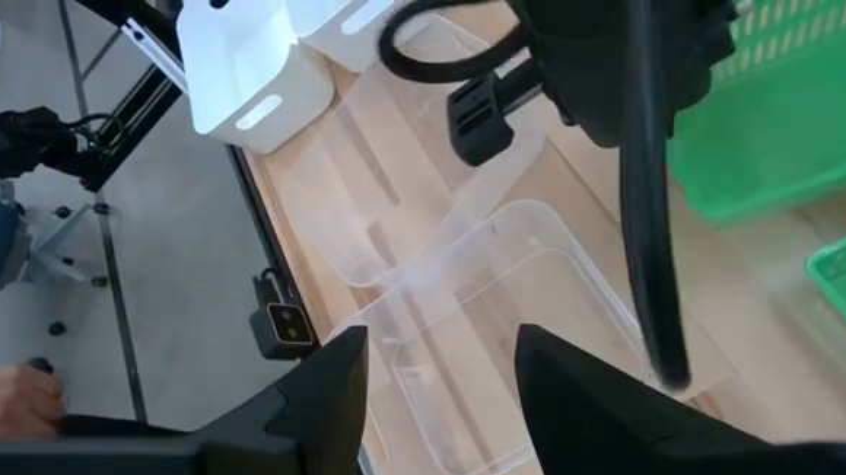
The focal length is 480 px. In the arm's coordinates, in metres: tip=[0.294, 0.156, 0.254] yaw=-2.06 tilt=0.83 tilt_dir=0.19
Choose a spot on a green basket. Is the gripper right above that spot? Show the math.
Green basket: at (765, 146)
Going straight down, the gripper lands at: (639, 375)
Offset right in the image: about 0.089 m
Offset up in the image: about 0.143 m
Image right, in the arm's axes = (cos(yaw), sin(yaw)) = (cos(-2.06), sin(-2.06)) = (-0.470, -0.883)
Image up, in the arm's axes = (-sin(yaw), cos(yaw)) = (0.883, -0.470)
Move = offset right * image right + offset up * image up = 0.089 * (-0.470, -0.883) + 0.143 * (0.883, -0.470) = (0.084, -0.146) m
New position = tip + move = (0.294, 0.156) + (0.084, -0.146) = (0.378, 0.010) m
Distance to move = sqrt(0.084^2 + (-0.146)^2) = 0.168 m
Lined up (within 0.02 m)? 0.168 >= 0.02, so no
